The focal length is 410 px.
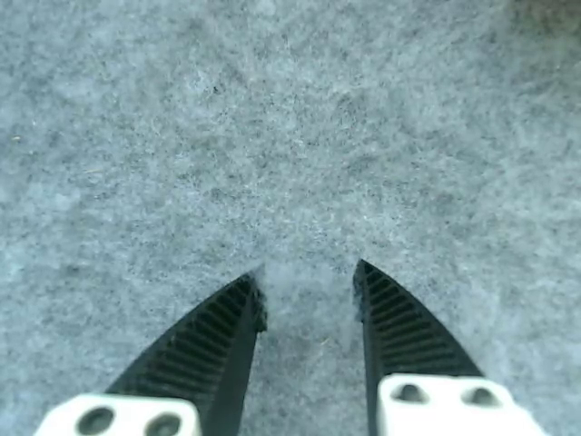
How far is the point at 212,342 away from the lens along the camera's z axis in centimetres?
9.7

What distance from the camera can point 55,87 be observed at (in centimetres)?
13.8

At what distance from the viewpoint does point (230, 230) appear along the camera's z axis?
0.437 feet

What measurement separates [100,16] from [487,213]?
0.142 m

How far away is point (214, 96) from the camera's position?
0.442 feet

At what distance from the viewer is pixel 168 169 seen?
0.135m

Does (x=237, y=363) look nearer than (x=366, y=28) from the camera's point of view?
Yes

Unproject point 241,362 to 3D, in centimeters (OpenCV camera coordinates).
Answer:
(-1.2, 3.6, 10.3)

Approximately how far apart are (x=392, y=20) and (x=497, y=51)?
0.035 metres

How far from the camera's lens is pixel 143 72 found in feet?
0.448

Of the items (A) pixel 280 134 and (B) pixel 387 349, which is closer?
(B) pixel 387 349

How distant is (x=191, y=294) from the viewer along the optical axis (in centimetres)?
13.4

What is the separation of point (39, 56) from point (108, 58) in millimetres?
24

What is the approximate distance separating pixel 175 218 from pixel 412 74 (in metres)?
0.089

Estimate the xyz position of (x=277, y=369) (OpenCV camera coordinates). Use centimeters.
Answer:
(-0.4, 4.8, 13.1)

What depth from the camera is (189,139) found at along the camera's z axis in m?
0.135

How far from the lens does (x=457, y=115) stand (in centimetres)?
13.0

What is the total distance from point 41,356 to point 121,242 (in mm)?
46

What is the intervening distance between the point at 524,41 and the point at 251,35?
87 mm

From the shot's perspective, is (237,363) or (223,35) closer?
(237,363)

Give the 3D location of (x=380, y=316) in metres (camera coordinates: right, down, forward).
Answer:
(0.023, 0.024, 0.102)
